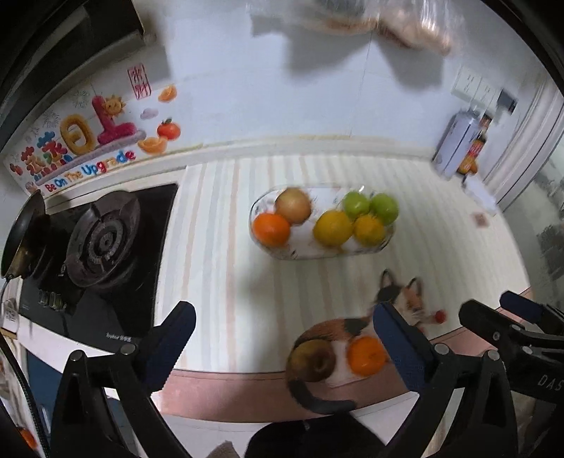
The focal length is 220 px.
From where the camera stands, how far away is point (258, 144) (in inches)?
19.36

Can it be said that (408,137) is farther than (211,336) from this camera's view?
Yes

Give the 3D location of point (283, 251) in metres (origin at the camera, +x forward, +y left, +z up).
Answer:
(0.378, -0.001, -0.021)

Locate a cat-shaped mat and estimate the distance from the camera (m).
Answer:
[355, 335], 0.317 m

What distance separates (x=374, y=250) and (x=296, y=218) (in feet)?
0.55

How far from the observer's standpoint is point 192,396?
0.26 meters

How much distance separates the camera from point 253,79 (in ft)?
1.14

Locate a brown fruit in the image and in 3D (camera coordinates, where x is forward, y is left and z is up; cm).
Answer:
(310, 359), at (25.2, -3.6, -15.7)

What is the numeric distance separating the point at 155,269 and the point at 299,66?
1.620 feet

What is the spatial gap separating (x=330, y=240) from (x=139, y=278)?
37.3cm

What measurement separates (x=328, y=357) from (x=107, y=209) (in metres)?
0.57

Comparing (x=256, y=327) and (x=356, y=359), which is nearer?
(x=356, y=359)

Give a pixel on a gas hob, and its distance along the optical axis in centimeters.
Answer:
[102,242], 37.6 centimeters

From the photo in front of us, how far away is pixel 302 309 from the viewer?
340 millimetres

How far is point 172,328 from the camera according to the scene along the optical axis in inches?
3.18

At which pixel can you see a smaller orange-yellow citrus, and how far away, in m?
(368,229), 0.348 m

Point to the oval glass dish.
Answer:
[322, 252]

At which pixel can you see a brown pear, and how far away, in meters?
(293, 210), 0.367 meters

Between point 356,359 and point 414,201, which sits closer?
point 356,359

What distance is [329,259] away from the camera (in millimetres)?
385

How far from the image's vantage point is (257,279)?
0.37m

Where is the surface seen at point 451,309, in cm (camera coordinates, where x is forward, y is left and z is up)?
(32.6, -34.2, -14.2)

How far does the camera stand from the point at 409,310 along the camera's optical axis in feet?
1.09
